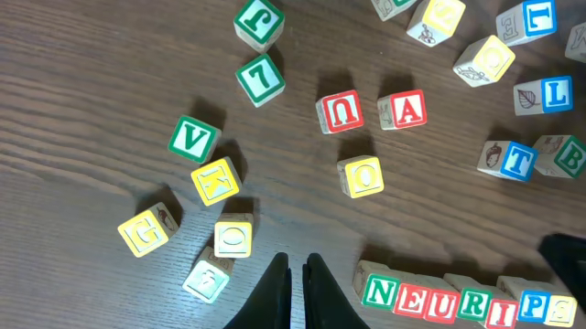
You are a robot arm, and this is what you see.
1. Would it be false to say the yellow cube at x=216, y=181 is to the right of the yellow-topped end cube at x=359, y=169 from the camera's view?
yes
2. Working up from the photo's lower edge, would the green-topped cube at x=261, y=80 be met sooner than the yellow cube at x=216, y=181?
no
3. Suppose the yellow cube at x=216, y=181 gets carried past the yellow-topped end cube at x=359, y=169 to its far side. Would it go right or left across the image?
right
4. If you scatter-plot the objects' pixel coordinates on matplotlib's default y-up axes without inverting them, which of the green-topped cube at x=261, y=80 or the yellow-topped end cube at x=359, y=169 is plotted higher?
the yellow-topped end cube
